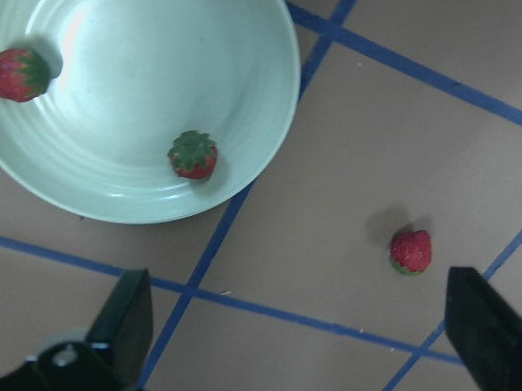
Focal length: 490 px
Query: Should the robot move its gripper left or right to get away from the plate at pixel (160,24)? Return JSON.
Result: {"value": "right"}
Query: Would the fingertips end up short of the plate at pixel (160,24) if the gripper moved forward exactly 210 millimeters? Return JSON.
Result: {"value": false}
Query: Hey, can you tell whether the gripper is left or right of the strawberry at pixel (193,155) in this picture? Return JSON.
Result: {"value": "right"}
Query: In the image, should the plate at pixel (160,24) move up or down to reach the strawberry at pixel (193,155)? Return JSON.
Result: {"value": "down"}
Query: Advancing 70 millimeters: do the gripper fingertips pass the strawberry at pixel (193,155)? Return JSON.
Result: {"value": false}
